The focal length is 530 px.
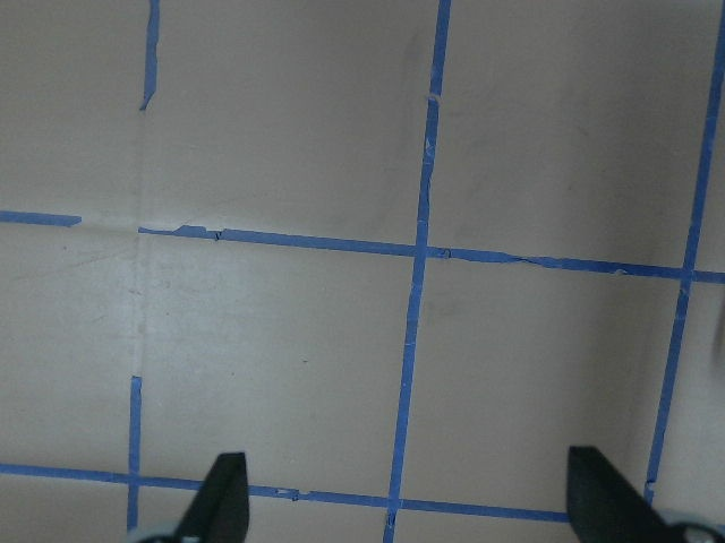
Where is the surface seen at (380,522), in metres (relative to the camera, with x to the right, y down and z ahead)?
(0.014, 0.238, 0.500)

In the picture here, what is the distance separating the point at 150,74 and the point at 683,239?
1.596ft

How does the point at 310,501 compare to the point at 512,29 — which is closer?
the point at 512,29

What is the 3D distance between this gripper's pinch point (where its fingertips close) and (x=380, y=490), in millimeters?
368

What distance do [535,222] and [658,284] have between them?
0.411ft

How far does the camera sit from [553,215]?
46.3 centimetres

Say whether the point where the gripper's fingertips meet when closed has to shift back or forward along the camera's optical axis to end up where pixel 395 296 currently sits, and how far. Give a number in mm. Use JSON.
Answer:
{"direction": "forward", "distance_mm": 313}

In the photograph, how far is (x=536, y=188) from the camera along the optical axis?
0.460m

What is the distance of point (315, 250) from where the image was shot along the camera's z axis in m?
0.468

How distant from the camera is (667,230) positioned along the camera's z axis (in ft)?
1.521

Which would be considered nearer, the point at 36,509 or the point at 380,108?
the point at 380,108

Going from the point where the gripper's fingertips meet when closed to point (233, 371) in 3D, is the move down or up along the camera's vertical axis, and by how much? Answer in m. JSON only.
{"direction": "down", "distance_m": 0.034}

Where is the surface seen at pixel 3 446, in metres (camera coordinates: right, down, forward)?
(-0.341, 0.165, 0.494)

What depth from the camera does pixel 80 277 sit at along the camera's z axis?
0.473 metres

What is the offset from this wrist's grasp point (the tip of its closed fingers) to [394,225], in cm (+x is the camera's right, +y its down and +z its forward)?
(1.5, -9.8, 30.5)

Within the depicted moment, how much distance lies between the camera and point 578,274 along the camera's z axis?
0.469 m

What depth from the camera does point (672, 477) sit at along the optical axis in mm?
492

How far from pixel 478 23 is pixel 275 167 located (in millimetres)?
211

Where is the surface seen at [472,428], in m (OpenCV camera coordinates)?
(0.100, 0.145, 0.488)

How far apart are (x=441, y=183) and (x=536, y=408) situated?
0.736 feet

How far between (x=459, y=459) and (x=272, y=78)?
1.254 ft

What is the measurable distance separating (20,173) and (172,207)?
13.7 cm

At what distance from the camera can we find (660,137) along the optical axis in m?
0.454

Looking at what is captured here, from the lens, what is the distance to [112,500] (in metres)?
0.500
